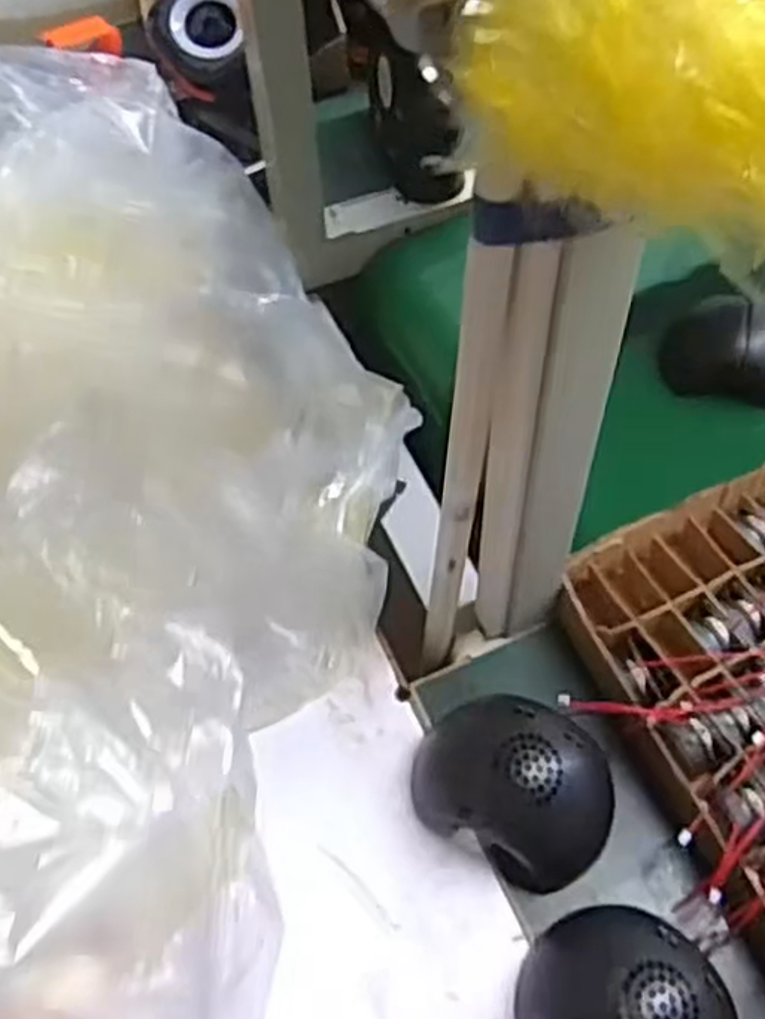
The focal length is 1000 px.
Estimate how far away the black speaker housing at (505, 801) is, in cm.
64.6
